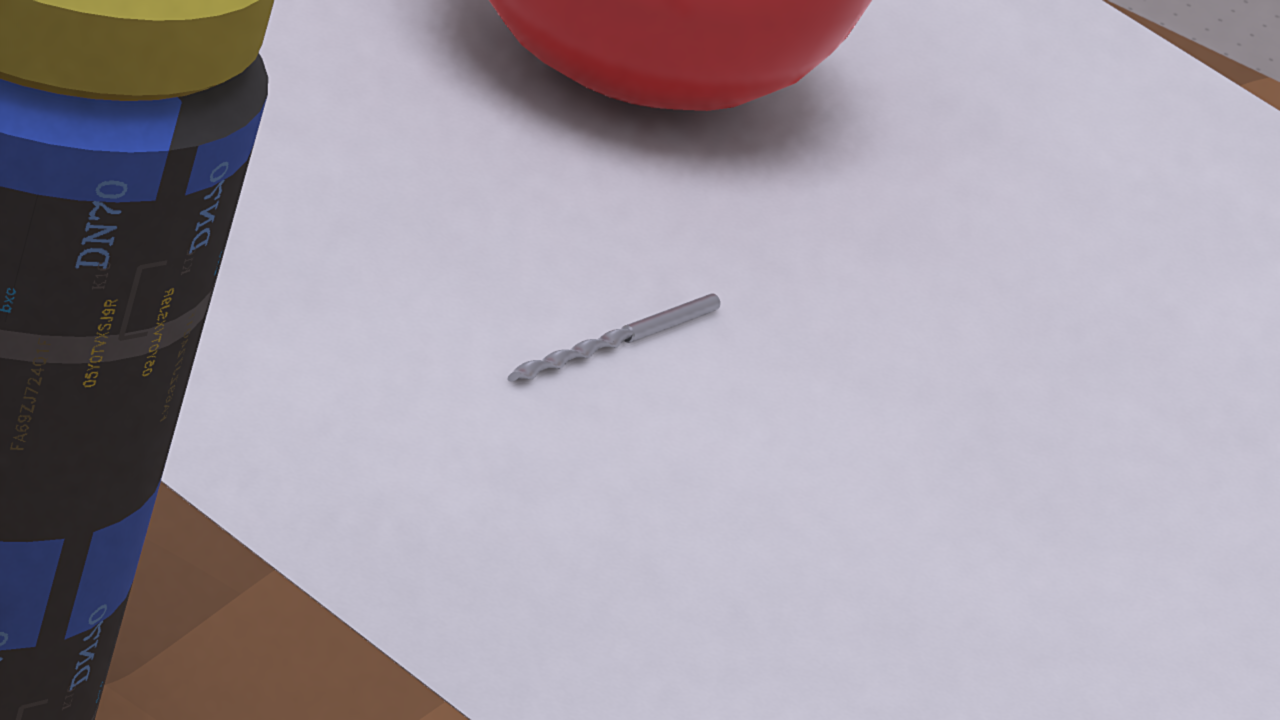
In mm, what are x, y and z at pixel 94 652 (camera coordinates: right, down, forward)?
(-75, 40, 744)

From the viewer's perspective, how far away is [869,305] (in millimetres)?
969

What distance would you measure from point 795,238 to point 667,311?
5.3 centimetres

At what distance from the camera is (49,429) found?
711mm

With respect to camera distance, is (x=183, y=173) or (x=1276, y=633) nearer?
(x=183, y=173)

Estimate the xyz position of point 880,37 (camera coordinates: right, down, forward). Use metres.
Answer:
(0.048, -0.064, 1.073)

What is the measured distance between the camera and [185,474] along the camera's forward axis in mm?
852

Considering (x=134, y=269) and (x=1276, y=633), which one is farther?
(x=1276, y=633)

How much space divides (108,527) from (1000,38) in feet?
1.304

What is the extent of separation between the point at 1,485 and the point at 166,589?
0.110 m

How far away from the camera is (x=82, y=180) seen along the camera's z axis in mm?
692

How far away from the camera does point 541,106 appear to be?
100.3cm

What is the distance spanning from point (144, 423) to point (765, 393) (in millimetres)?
224

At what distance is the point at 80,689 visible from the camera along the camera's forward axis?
2.447 ft

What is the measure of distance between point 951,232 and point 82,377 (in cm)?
32.5

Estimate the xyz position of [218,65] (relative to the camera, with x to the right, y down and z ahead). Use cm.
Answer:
(-5.5, -3.8, 69.8)

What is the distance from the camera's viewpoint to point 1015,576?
2.947 feet

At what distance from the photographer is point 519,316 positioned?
3.047ft

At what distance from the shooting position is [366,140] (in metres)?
0.970

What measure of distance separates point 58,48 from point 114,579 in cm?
8.9
